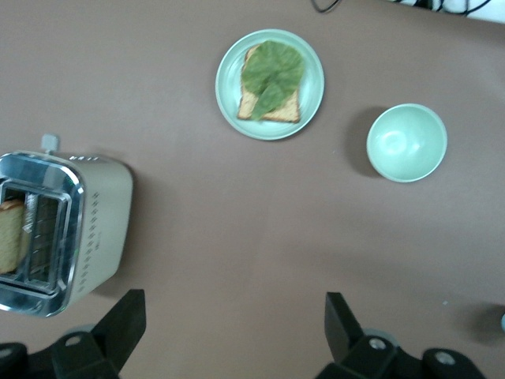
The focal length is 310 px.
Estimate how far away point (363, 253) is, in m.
0.609
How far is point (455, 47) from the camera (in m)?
0.561
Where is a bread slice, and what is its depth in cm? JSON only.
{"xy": [10, 245], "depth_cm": 45.4}
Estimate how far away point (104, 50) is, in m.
0.600
